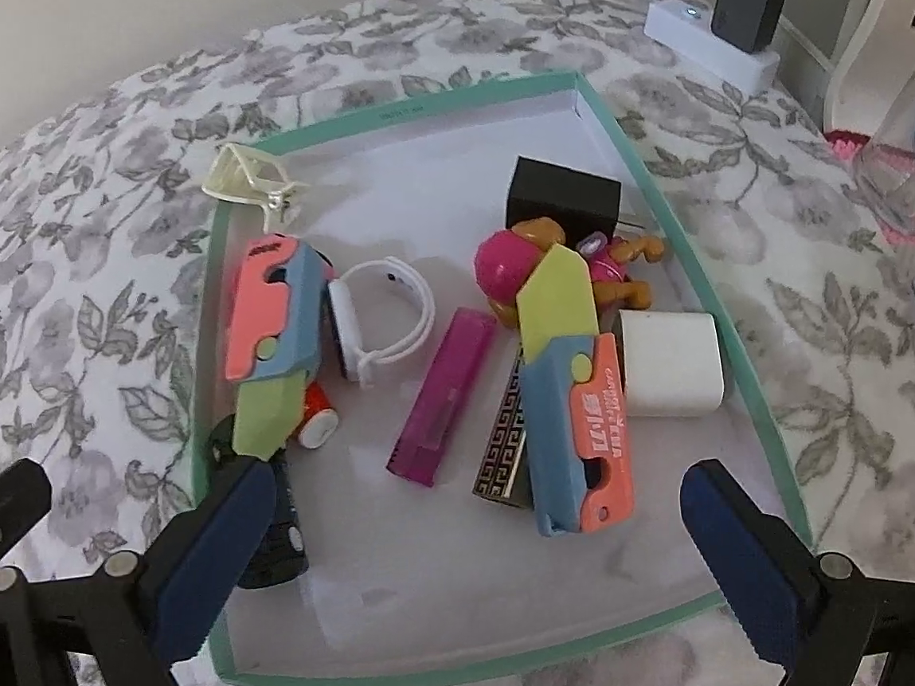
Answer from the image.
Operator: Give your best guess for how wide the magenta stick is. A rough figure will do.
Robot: Around 0.02 m
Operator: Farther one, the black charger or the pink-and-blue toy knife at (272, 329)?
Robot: The black charger
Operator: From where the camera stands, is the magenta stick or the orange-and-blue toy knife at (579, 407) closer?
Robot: The orange-and-blue toy knife
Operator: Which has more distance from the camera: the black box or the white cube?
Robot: The black box
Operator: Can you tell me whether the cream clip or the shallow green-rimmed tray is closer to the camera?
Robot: The shallow green-rimmed tray
